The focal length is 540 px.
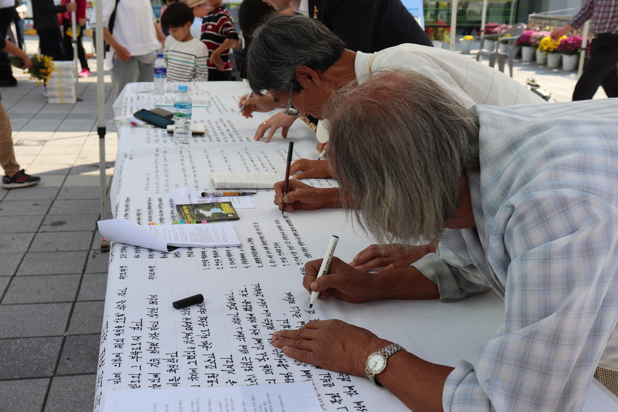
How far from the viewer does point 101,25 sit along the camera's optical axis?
8.74ft

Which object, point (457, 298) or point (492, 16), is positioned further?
point (492, 16)

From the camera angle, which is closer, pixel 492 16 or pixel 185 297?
pixel 185 297

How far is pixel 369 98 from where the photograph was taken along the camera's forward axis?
0.93 meters

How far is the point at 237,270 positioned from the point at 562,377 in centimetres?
82

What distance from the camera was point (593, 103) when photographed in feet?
3.53

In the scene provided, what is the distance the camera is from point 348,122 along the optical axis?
93 cm

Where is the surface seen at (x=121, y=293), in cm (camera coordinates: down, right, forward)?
(20, -42, 122)

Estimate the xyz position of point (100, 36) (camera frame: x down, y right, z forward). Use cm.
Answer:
(-87, -106, 279)

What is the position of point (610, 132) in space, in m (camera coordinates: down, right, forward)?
(-0.12, 0.49, 0.88)

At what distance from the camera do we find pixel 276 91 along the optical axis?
1.78 metres

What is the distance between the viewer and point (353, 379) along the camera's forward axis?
100 centimetres

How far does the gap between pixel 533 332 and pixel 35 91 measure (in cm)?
858

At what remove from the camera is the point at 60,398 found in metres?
1.94

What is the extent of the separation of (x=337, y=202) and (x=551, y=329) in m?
1.11

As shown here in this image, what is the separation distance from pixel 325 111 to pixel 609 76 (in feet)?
15.7

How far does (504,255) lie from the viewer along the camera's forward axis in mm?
873

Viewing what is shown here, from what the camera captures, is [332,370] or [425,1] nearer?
[332,370]

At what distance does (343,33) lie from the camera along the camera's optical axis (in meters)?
2.36

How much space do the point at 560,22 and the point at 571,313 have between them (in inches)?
354

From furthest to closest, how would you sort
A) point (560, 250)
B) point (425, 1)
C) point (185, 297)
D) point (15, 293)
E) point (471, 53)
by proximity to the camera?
point (471, 53) > point (425, 1) > point (15, 293) > point (185, 297) > point (560, 250)

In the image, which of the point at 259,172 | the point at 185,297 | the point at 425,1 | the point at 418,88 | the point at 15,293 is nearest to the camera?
the point at 418,88

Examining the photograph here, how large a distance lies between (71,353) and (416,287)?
1.59 m
